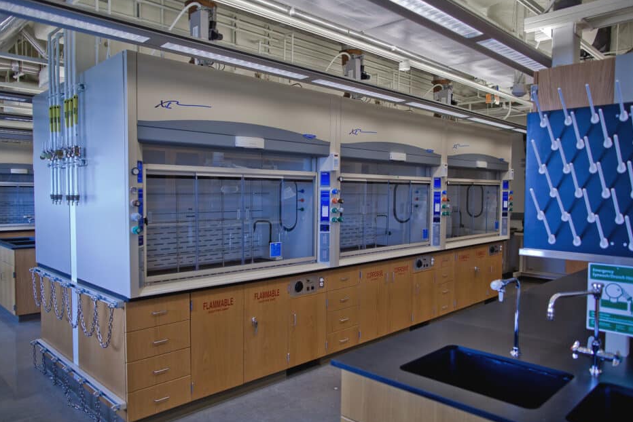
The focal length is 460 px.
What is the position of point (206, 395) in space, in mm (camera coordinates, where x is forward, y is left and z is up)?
(3344, 808, -1351)

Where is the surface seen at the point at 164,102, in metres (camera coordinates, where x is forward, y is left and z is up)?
(3.14, 1.03, 0.74)

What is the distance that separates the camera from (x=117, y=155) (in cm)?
308

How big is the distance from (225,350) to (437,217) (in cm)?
328

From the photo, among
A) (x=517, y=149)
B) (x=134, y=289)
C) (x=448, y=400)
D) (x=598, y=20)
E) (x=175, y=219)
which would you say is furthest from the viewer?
(x=517, y=149)

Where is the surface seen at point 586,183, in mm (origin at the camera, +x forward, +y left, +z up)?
(1948, -1159, 118)

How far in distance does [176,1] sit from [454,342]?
13.3 feet

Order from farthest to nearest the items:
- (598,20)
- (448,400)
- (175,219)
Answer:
1. (175,219)
2. (598,20)
3. (448,400)

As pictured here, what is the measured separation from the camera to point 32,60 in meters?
4.78

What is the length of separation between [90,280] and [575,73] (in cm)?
339

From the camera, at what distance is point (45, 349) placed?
4074 mm

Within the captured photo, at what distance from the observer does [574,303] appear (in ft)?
10.1

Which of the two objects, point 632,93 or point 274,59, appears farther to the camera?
point 274,59

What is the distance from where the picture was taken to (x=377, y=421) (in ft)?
6.12

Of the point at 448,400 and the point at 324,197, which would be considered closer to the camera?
the point at 448,400

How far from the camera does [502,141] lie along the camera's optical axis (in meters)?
6.93

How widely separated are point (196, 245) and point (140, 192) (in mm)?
736

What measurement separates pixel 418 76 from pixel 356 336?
4.33 metres

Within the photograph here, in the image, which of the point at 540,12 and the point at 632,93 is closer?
the point at 632,93

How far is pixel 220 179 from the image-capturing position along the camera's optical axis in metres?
3.72

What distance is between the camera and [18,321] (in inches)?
223

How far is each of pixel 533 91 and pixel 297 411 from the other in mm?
2648

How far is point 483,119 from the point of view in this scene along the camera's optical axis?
5.41 m
